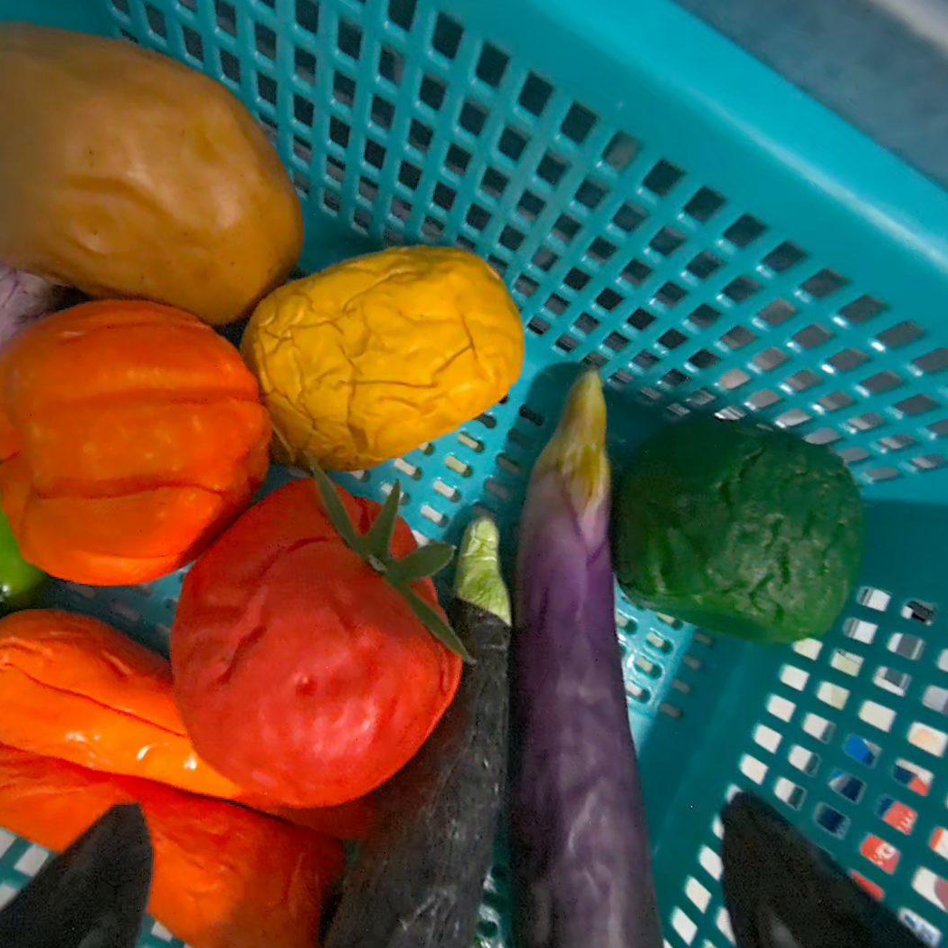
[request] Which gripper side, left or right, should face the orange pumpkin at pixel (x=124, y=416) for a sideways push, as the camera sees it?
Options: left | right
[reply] left
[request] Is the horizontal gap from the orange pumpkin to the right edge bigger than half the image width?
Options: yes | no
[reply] yes
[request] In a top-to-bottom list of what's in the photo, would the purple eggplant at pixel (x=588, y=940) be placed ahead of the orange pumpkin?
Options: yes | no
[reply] no
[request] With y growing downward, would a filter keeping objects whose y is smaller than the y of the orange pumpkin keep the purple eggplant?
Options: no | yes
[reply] no
